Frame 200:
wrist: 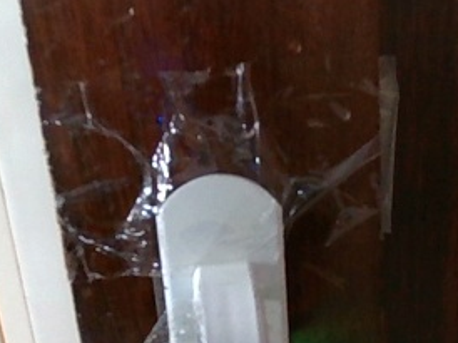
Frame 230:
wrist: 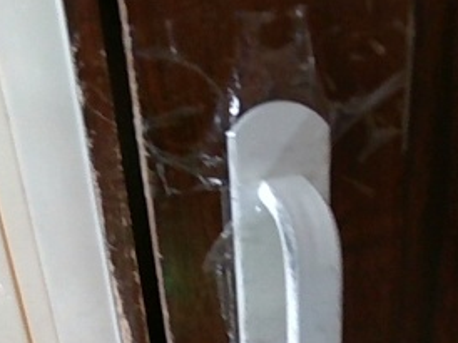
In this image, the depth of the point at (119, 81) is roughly 28.4 cm.
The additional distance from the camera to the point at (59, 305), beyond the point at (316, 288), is 14.4 cm.
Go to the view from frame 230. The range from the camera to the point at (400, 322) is 34.0 cm.
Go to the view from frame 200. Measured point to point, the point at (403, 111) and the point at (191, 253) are 13.1 cm apart.
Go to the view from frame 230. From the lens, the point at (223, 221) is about 19.2 cm away.
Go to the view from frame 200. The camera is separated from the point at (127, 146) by 15.8 cm.
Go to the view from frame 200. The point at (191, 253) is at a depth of 15.6 cm.
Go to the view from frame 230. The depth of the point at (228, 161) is 17.8 cm.
